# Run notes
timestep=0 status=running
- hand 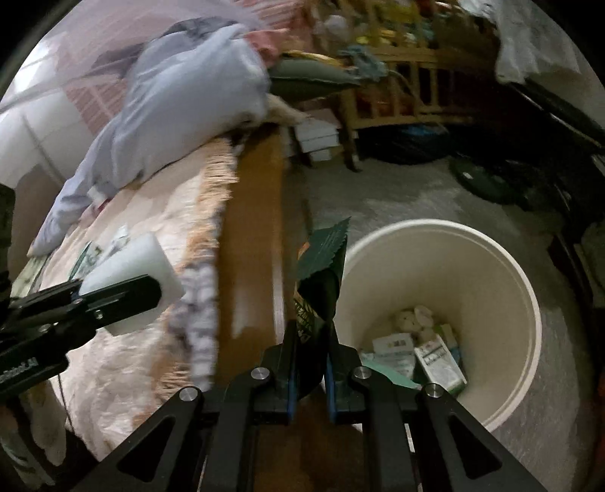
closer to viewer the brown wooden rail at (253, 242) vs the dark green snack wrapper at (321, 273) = The dark green snack wrapper.
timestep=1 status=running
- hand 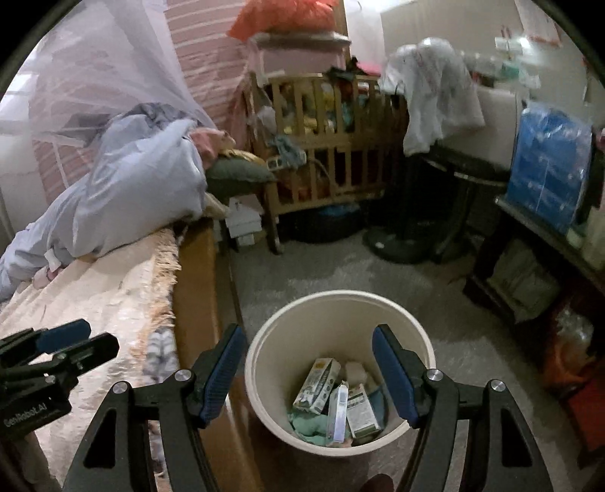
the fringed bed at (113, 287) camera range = 0.33m.
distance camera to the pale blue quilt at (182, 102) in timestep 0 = 0.24m.
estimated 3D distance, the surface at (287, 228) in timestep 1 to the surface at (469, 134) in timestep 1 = 0.98m.
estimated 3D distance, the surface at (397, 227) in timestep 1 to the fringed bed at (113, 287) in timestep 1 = 1.16m.
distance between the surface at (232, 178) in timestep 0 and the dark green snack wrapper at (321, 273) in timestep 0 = 0.25m.
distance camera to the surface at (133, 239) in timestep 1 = 0.38m.
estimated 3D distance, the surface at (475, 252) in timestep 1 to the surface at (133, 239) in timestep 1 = 1.38m.
